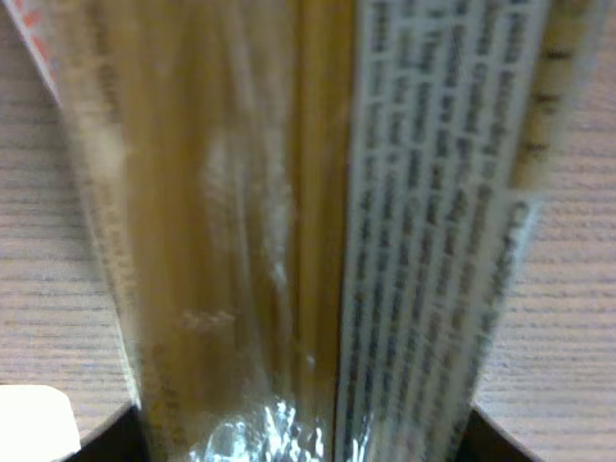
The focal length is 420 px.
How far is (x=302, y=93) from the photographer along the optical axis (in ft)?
0.215

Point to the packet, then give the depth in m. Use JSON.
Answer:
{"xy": [311, 231], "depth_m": 0.072}

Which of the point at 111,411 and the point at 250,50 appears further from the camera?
the point at 111,411

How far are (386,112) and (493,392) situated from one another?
9.0 centimetres

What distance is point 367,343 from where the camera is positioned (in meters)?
0.079

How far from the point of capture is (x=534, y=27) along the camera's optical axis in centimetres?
7.1

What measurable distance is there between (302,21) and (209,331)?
0.054 metres

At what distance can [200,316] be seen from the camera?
0.074 metres

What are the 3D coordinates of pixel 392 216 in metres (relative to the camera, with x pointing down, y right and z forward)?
(-0.003, 0.014, 0.072)

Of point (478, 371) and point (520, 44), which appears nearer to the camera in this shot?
point (520, 44)

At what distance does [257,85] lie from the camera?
0.065 m

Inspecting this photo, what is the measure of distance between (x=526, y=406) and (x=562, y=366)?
1.6 cm

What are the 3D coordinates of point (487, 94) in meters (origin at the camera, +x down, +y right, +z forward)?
(-0.023, 0.030, 0.071)

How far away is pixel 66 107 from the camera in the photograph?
0.073 m

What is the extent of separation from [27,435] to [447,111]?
12.9cm

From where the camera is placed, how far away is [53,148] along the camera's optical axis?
0.077 m

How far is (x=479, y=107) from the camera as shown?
0.234ft

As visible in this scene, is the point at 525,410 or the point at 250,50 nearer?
the point at 250,50
